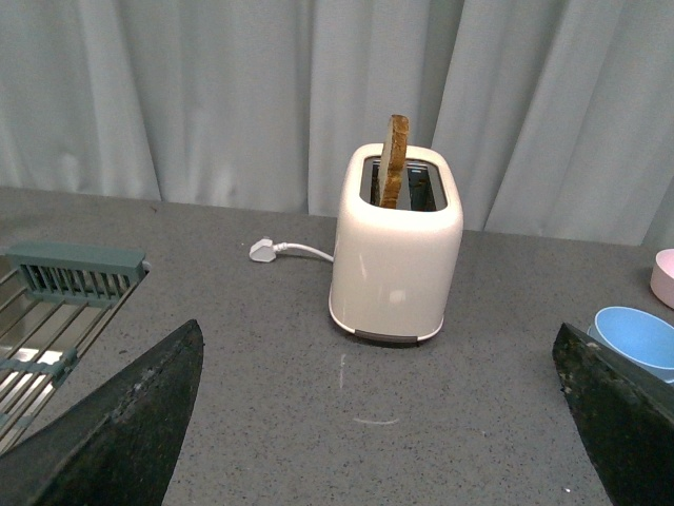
In this picture, how far from the camera is the spot at <36, 168>, in cm? A rough figure will do. Write numbers in words.
=> Seventy-six centimetres
Range to the dish rack at <59, 307>, in cm? A rough figure will do. Write numbers in words.
=> Fifty-eight centimetres
Nearer to camera: the spot at <490, 281>, or the spot at <495, 413>?
=> The spot at <495, 413>
Checking: how far is the spot at <573, 385> from my camera right now, in cm? A rough figure will do. Write numbers in words.
=> Nine centimetres
Range to the spot at <16, 130>, in cm? A rough figure will do. Write numbers in words.
=> Seventy-two centimetres
